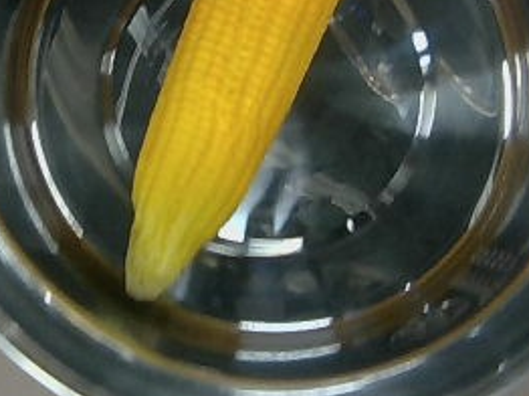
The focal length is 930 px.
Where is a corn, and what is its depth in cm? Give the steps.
Location: (251, 53)
Opposite edges: (177, 44), (298, 94)
Size in the image = √((298 - 177)² + (94 - 44)²) = 131 px
Physical size ≈ 4.6 cm
Depth = focal length × physical size / size in the image = 930 × 4.6 / 131 = 32.7 cm
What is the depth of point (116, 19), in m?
0.372
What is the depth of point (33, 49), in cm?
35.6
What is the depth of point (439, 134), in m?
0.359
